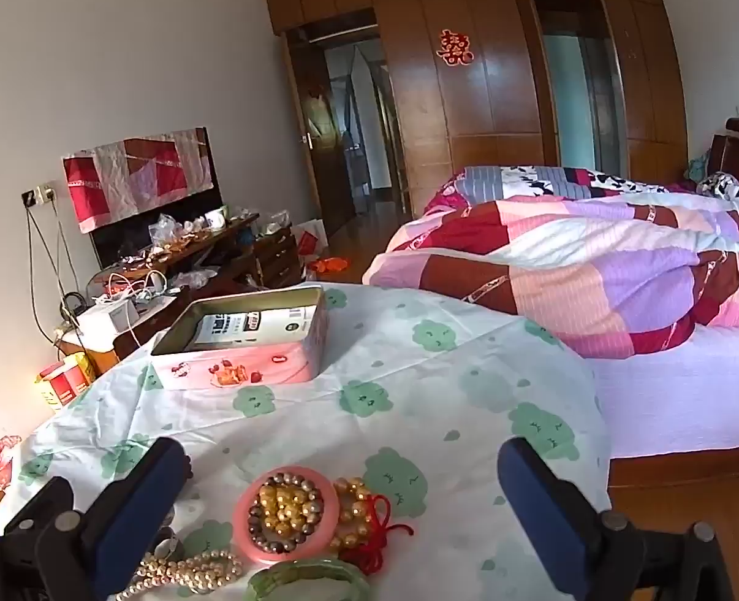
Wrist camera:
Question: Give an estimate of the distance between the wooden wardrobe seen at (473, 68) and the patchwork quilt seen at (626, 270). (Unit: m) Leave out the unit.
Answer: 2.68

Question: i need the depth for the surface at (105, 127)
(Unit: m) Leave out the unit.
Answer: 1.36

Question: Where along the depth axis is the patchwork quilt seen at (626, 270), counting from the camera (m)? Leave out the unit.
Answer: 0.55

